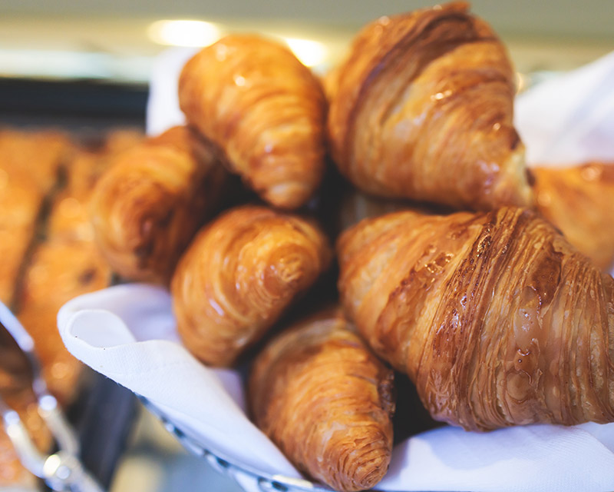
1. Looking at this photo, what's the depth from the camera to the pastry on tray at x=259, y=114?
14.9 inches.
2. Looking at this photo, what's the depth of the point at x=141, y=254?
15.3 inches.
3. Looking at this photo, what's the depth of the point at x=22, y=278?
20.3 inches.
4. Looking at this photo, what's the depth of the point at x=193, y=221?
16.0 inches.
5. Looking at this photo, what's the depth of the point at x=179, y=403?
13.8 inches.
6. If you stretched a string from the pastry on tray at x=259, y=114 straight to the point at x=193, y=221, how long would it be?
2.6 inches.
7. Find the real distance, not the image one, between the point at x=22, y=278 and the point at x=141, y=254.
6.4 inches.
